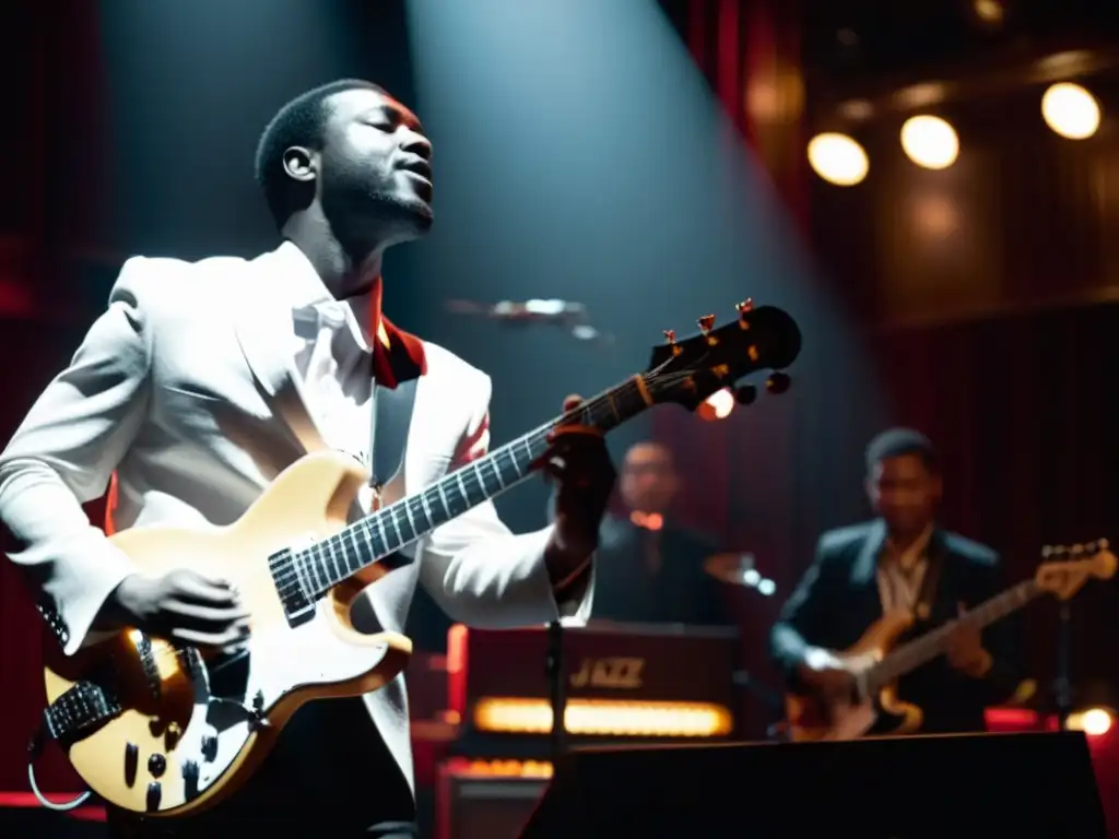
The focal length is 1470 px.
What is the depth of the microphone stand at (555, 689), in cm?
335.2
